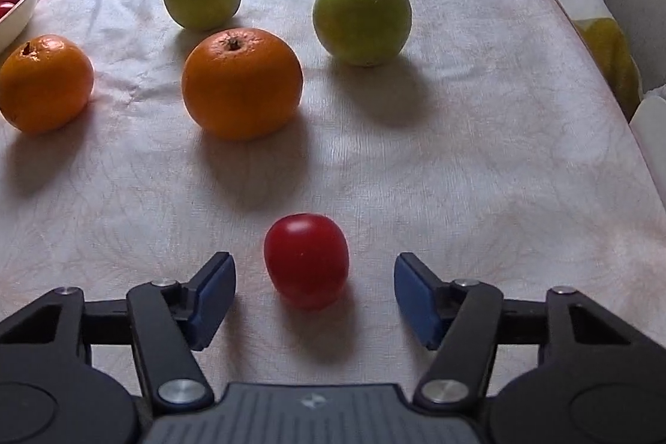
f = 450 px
**Question:** The pale cloth near <456, 159> gets reached by a sideways scan starting at the image centre if the scan goes which way, left or right?
**Answer:** Right

**Question:** If only the left half of the picture were blacked out, would the pale cloth near <456, 159> be mostly blacked out too?
**Answer:** No

